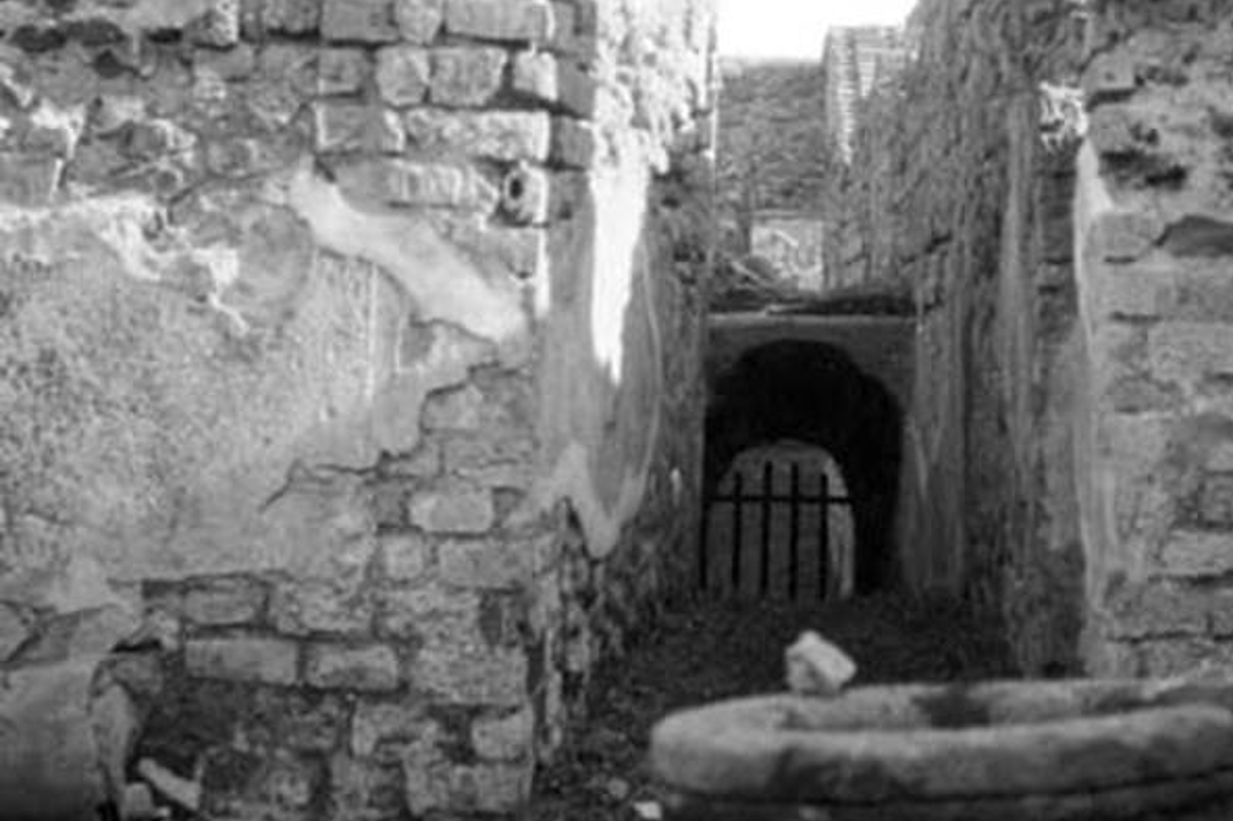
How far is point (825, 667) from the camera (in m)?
2.783
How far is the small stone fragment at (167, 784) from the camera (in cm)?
454.7
